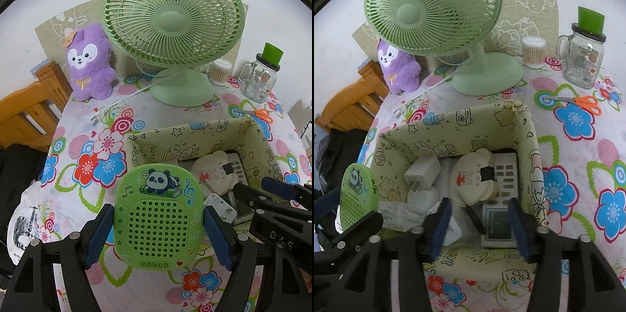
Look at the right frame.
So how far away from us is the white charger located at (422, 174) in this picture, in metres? 0.189 m.
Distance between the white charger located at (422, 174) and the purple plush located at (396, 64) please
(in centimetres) 32.0 cm.
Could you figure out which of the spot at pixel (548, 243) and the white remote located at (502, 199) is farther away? The white remote located at (502, 199).
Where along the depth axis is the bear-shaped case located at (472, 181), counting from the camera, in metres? 0.181 m.
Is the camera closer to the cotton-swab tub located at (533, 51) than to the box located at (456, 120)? No.
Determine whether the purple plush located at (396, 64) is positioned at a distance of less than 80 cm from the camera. Yes.
